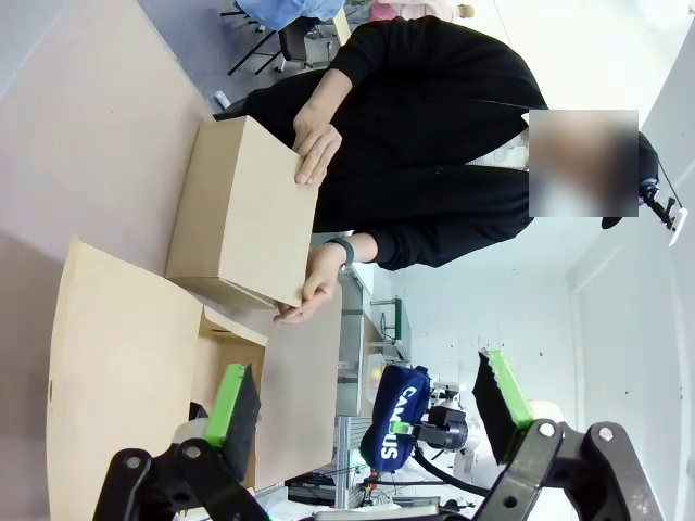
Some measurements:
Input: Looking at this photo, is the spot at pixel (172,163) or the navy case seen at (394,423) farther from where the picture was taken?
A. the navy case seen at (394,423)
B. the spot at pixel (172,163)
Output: A.
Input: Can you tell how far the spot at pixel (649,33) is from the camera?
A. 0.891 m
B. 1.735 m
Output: B.
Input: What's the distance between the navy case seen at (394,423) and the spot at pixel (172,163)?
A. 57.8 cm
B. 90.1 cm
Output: A.
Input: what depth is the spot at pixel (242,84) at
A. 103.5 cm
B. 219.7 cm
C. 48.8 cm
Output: B.
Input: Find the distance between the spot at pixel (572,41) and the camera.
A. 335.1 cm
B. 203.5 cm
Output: B.
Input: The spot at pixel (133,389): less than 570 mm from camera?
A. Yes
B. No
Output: A.
